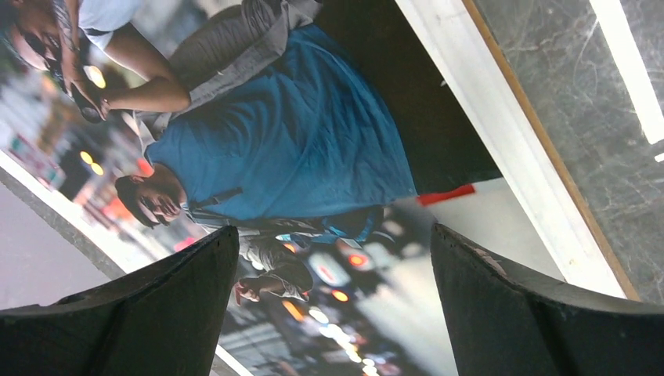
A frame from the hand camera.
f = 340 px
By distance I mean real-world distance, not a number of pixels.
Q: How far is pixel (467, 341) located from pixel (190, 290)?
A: roughly 0.087 meters
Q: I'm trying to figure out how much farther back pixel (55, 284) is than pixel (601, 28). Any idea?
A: roughly 0.242 meters
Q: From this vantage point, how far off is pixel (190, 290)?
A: roughly 0.099 meters
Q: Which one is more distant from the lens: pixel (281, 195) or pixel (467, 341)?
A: pixel (281, 195)
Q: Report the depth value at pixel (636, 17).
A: roughly 0.093 meters
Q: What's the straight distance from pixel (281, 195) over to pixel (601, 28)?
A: roughly 0.138 meters
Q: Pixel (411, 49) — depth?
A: roughly 0.114 meters
